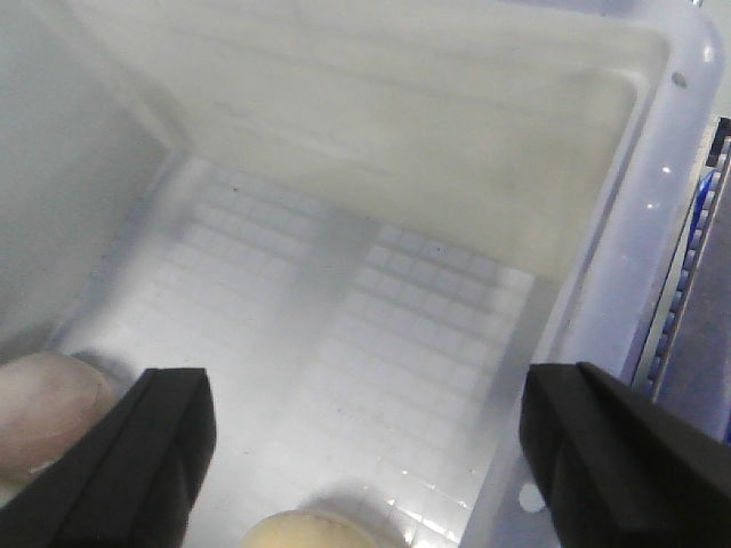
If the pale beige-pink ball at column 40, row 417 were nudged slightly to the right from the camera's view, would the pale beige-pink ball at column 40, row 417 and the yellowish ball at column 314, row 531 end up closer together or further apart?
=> closer together
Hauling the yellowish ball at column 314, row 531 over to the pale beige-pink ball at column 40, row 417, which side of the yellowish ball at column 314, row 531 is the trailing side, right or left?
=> right
